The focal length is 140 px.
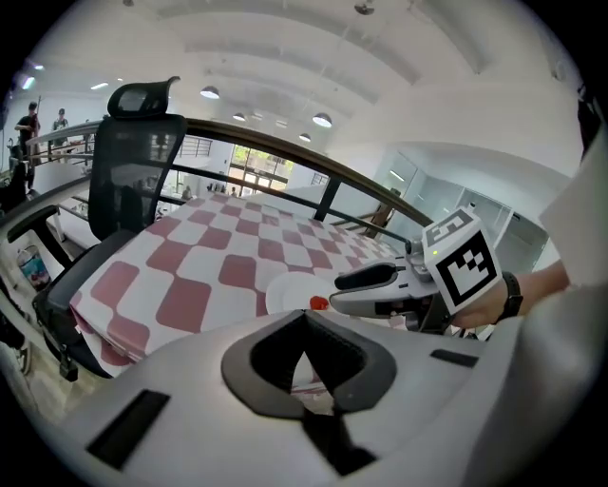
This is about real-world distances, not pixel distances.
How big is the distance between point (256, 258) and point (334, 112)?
580.4cm

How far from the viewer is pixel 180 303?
0.152 meters

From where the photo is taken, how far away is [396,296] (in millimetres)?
127

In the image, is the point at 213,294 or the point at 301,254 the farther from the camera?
the point at 301,254

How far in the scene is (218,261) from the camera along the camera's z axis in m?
0.248

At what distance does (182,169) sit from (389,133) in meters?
3.657

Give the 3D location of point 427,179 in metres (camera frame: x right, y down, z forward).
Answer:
(3.506, -1.735, 3.076)

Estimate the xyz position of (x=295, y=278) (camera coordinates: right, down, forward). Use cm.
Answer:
(-1.4, 7.4, 27.9)

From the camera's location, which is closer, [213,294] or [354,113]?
[213,294]

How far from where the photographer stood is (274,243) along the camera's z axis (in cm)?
37.3

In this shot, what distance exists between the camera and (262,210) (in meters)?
0.537

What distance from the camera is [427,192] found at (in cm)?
311.1

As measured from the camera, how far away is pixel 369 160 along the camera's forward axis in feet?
10.062

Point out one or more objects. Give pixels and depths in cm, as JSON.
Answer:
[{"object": "plate", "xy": [285, 291], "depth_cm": 24.5}, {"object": "strawberry", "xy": [318, 304], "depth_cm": 22.4}]

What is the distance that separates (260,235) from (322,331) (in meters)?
0.339

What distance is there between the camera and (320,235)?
1.769 feet

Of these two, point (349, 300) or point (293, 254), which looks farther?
point (293, 254)

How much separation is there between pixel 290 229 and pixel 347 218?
455 millimetres
